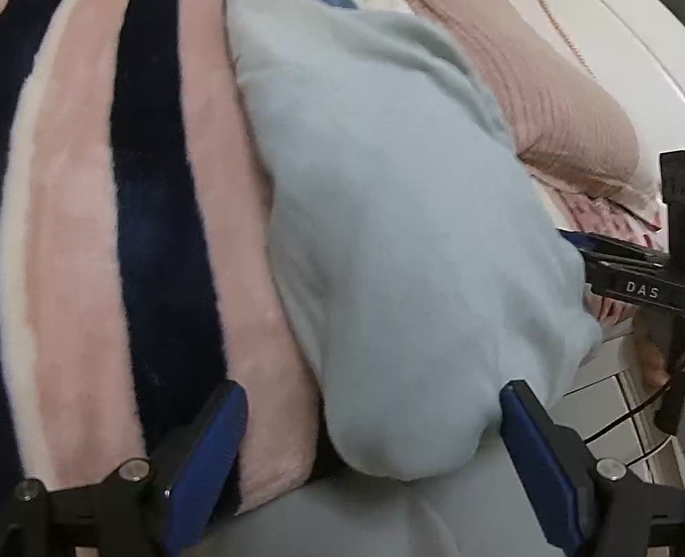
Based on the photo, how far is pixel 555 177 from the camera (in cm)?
38.9

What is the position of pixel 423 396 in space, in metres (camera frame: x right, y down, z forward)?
(0.023, 0.034, 0.114)

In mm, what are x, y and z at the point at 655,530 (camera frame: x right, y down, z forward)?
(61, 51, 53)

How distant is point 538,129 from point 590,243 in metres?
0.16

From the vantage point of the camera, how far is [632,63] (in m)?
0.58

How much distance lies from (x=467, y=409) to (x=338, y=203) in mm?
77

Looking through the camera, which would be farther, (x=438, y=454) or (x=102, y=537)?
(x=438, y=454)

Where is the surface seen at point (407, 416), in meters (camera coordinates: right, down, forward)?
(0.018, 0.039, 0.113)

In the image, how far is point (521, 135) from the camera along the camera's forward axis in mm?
347

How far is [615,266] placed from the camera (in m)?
0.21

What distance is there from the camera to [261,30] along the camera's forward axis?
175 millimetres

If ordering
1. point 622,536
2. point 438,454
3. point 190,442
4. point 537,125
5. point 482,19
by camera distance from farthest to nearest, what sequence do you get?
point 482,19 > point 537,125 > point 438,454 > point 190,442 > point 622,536

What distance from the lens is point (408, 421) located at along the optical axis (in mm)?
112

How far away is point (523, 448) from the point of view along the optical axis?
9.6 cm

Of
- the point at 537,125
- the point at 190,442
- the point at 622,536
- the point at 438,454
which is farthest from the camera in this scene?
the point at 537,125

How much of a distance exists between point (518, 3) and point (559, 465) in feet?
2.66

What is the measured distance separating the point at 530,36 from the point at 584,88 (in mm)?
127

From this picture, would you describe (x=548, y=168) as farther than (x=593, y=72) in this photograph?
No

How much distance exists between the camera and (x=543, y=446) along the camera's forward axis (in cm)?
8.5

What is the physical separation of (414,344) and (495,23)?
18.46 inches

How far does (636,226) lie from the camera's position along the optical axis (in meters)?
0.49

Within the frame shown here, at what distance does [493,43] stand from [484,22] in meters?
0.05

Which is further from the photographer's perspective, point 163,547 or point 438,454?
point 438,454
